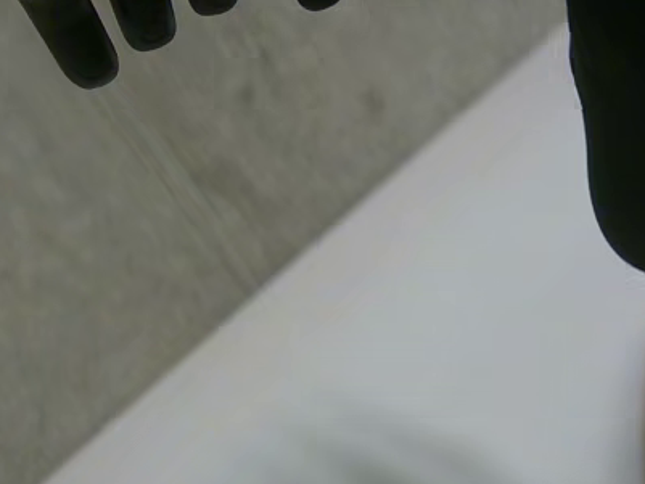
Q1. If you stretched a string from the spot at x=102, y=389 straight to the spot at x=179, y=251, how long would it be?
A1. 12.6 centimeters

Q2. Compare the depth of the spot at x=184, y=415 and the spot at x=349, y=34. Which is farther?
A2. The spot at x=349, y=34

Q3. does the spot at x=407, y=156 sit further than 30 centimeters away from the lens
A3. Yes

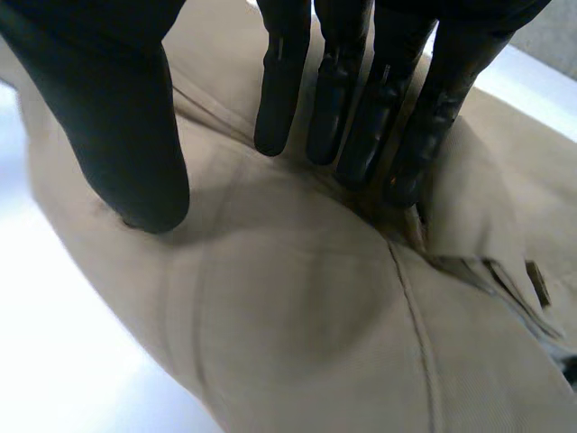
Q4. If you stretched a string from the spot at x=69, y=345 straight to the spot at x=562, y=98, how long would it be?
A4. 66.1 centimeters

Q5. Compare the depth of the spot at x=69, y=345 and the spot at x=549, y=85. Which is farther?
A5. The spot at x=549, y=85

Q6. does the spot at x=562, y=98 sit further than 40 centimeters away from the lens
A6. Yes

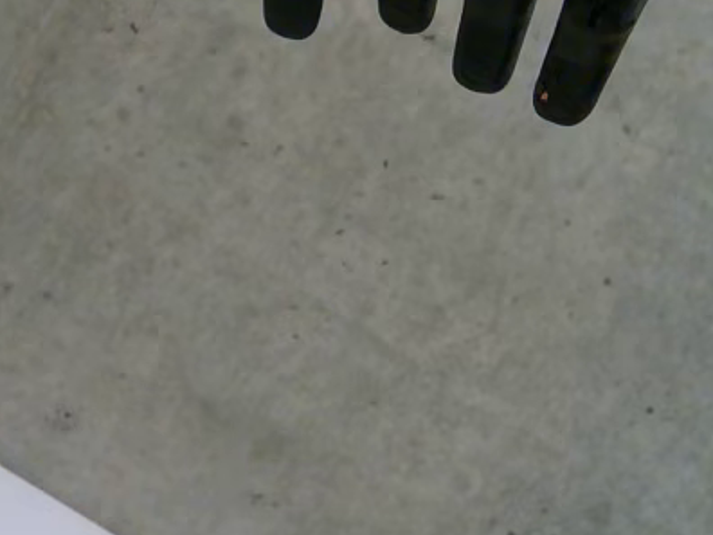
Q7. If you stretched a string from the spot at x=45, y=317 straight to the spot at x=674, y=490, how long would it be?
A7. 63.3 centimeters

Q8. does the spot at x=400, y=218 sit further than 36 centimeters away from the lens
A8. Yes

